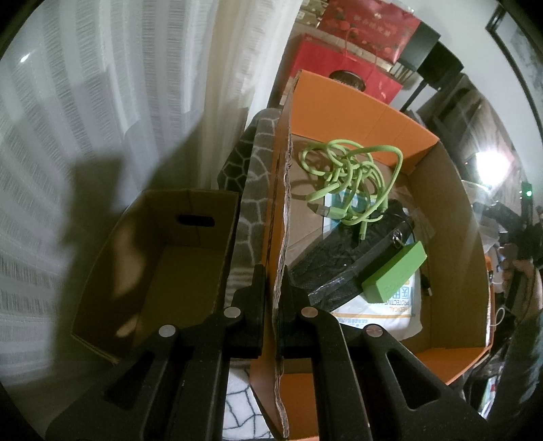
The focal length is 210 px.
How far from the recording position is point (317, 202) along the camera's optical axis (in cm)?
22.1

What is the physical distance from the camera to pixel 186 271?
1.360 feet

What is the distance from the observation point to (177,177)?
0.389 meters

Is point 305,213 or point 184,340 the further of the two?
point 305,213

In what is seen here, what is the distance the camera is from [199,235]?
41.7 centimetres

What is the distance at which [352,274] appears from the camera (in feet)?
0.611

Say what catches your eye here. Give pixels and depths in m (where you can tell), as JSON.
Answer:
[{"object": "white packet", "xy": [383, 315], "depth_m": 0.175}, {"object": "black pouch", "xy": [335, 261], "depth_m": 0.190}, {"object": "green cable", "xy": [352, 176]}, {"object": "orange box", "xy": [451, 210], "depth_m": 0.201}, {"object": "green block", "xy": [395, 276], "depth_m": 0.174}, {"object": "brown box", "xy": [163, 265], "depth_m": 0.410}]

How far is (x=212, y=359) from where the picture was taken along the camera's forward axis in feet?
0.170

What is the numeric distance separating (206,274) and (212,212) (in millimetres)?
143

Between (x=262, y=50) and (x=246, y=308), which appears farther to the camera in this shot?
(x=262, y=50)

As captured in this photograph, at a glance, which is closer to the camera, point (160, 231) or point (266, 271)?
point (266, 271)

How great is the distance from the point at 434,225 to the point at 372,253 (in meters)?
0.130

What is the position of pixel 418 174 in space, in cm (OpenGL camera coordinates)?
(23.4, 7.4, -26.8)

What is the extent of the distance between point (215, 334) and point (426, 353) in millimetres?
255

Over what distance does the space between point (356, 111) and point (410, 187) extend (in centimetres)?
16.3

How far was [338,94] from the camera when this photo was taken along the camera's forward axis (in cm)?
19.8

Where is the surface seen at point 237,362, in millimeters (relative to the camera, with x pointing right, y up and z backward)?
(-27, -111, -134)

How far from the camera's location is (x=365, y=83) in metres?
0.429
